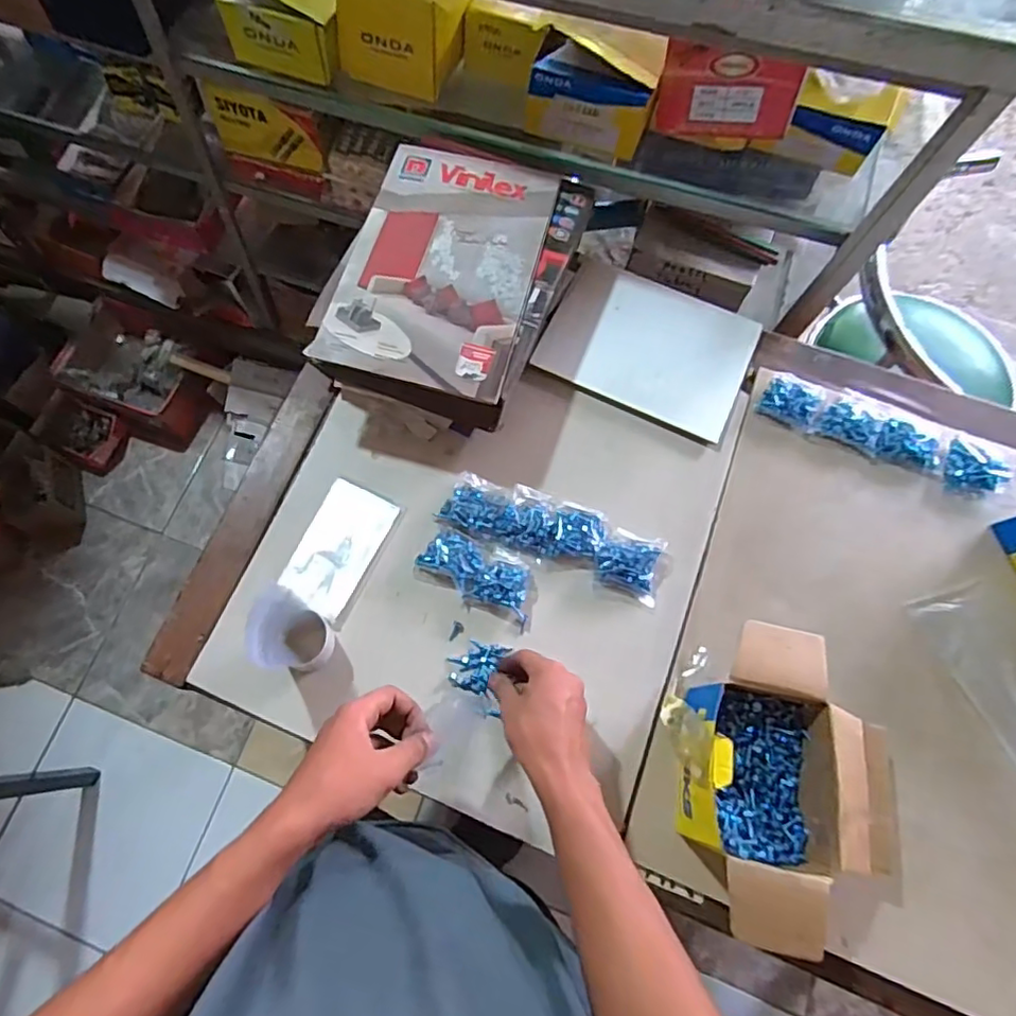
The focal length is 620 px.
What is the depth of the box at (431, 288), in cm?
74.1
